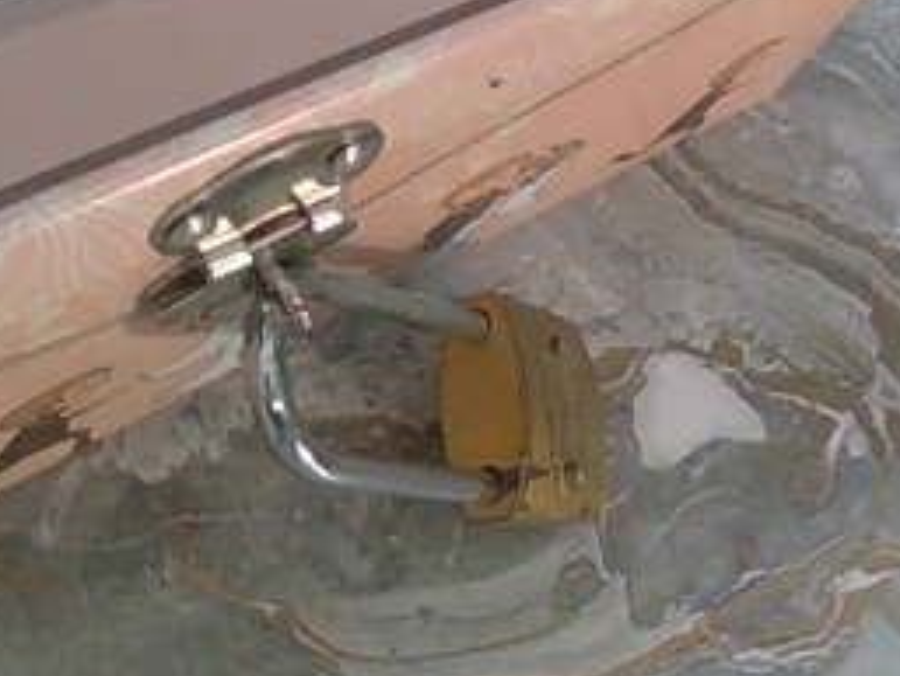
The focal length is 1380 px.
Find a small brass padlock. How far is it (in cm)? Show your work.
Position in the image: (527, 425)
Opposite edges: (523, 302), (523, 520)
Span in the image = 520 − 302 = 218 px
True span ≈ 2.9 cm
Distance = focal length × true span / span in the image = 1380 × 2.9 / 218 = 18.4 cm
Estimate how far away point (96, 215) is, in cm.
10.9
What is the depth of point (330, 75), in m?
0.118
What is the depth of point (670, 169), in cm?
22.8
